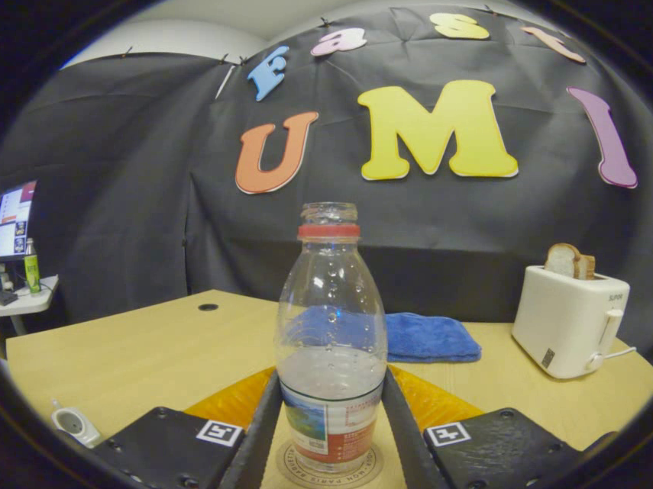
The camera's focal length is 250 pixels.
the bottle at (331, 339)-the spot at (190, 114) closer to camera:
bottle at (331, 339)
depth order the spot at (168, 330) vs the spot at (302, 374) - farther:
spot at (168, 330)
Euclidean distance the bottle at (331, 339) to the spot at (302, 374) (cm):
2.5
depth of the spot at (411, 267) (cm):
49.5
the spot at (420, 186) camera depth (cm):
48.9
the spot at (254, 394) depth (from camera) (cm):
9.4
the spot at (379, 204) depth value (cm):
53.7
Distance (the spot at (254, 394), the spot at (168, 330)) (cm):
45.3
